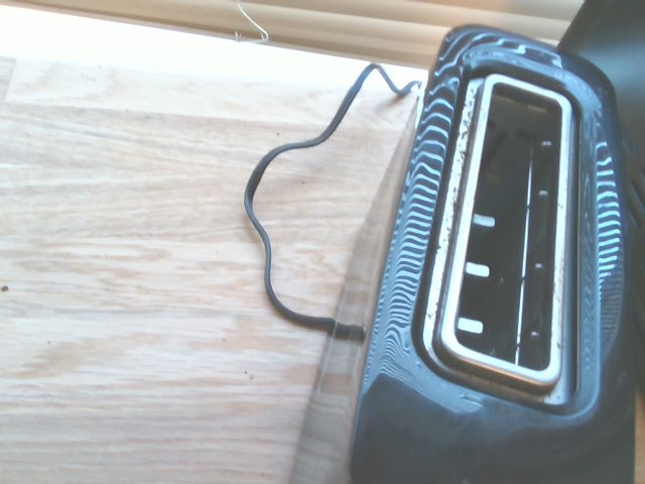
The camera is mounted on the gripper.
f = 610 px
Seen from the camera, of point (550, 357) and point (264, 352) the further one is point (264, 352).
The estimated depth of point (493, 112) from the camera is 254mm.
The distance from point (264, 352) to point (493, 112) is 183mm.
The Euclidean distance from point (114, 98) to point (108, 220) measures 99mm.
